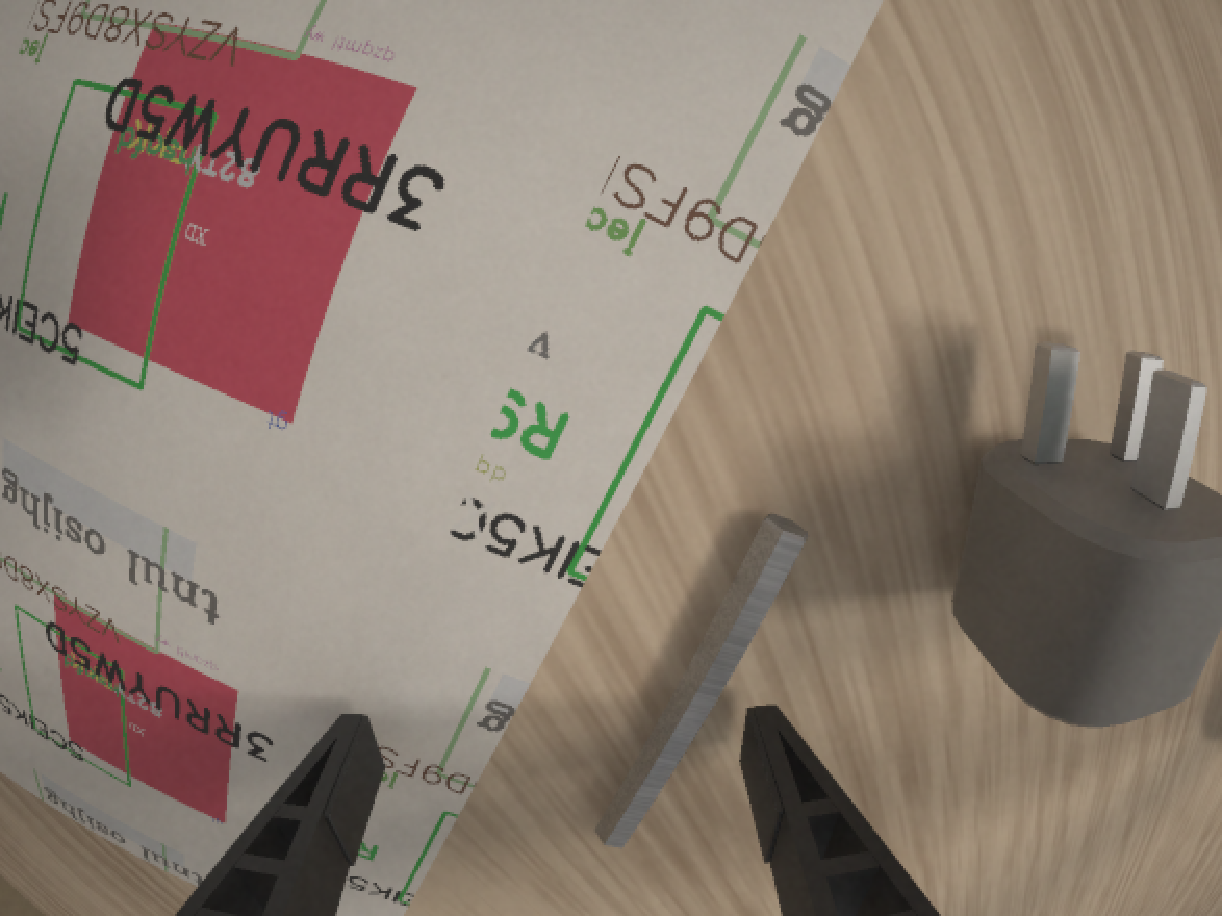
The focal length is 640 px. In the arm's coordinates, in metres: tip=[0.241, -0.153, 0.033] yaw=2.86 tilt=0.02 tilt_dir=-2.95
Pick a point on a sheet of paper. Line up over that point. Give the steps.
Sheet of paper: at (315, 373)
Where the gripper would land: (556, 724)
Offset right in the picture ≈ -0.031 m
Offset up in the picture ≈ 0.069 m
Picture right, in the arm's axes = (cos(yaw), sin(yaw)) = (cos(2.86), sin(2.86)) = (-0.961, 0.278)
Picture up, in the arm's axes = (-sin(yaw), cos(yaw)) = (-0.278, -0.961)
Move = offset right · picture right + offset up · picture up = -0.031 · (-0.961, 0.278) + 0.069 · (-0.278, -0.961) = (0.011, -0.075) m
Target = tip + move = (0.241, -0.153) + (0.011, -0.075) = (0.252, -0.228) m
Distance to move = √(0.011² + (-0.075)²) = 0.076 m
Lined up already (within 0.02 m)? 0.076 ≥ 0.02, so no
